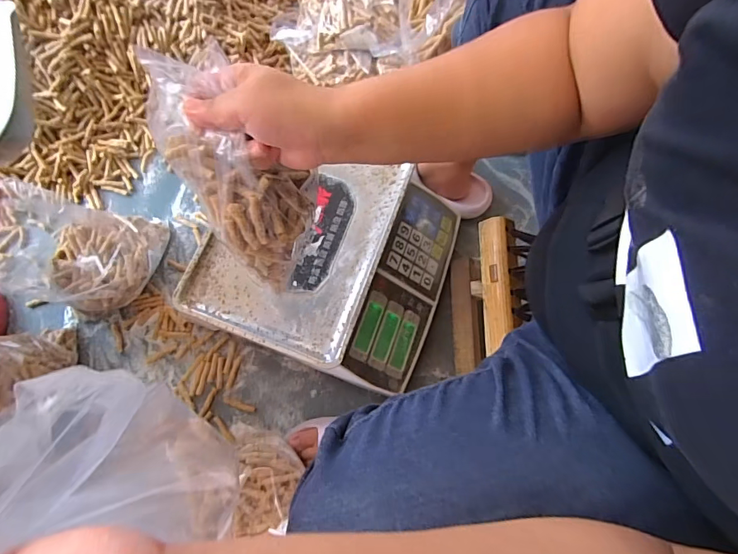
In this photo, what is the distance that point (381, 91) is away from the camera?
0.956 ft

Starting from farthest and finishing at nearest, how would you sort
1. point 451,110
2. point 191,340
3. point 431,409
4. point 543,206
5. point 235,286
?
point 191,340, point 235,286, point 543,206, point 451,110, point 431,409

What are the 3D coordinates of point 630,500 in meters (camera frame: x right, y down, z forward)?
(0.137, 0.119, 0.240)

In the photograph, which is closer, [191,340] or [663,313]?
[663,313]

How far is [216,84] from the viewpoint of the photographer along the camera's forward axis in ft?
0.945

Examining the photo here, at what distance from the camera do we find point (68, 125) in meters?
0.703

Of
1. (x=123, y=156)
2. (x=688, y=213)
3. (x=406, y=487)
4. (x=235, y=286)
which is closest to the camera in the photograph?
(x=688, y=213)

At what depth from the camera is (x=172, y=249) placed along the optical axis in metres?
0.693

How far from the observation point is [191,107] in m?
0.292

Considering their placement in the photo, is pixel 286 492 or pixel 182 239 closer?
pixel 286 492

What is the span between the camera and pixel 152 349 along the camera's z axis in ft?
2.085

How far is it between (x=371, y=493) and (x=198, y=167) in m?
0.277

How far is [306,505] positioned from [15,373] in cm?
51.1

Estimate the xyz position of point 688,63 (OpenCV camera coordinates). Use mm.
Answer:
(122, -82, 177)

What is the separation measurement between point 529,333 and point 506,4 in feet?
1.011

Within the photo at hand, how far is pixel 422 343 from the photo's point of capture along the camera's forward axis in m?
0.650

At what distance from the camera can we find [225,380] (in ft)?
2.052

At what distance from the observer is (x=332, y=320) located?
0.558 metres

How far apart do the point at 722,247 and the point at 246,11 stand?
0.877 m

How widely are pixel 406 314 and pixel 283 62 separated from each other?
0.555m

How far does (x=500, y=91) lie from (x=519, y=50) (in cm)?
2.7

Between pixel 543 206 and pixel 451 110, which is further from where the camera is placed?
pixel 543 206

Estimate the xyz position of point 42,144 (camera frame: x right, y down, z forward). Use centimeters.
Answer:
(-57.4, -23.2, 68.8)
